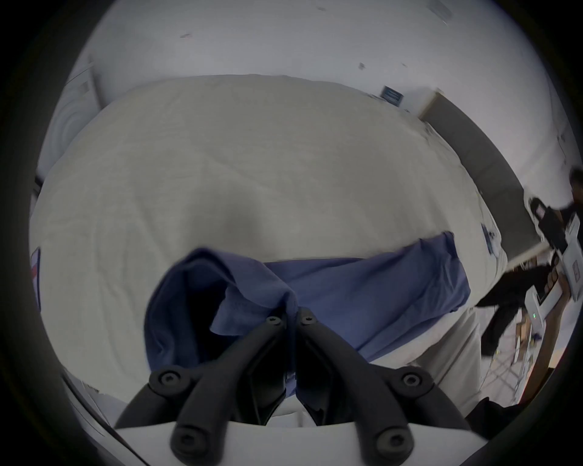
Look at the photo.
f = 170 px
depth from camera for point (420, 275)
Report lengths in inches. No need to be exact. 10 inches
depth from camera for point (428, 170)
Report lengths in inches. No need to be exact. 19 inches
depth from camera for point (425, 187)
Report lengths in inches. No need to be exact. 16 inches
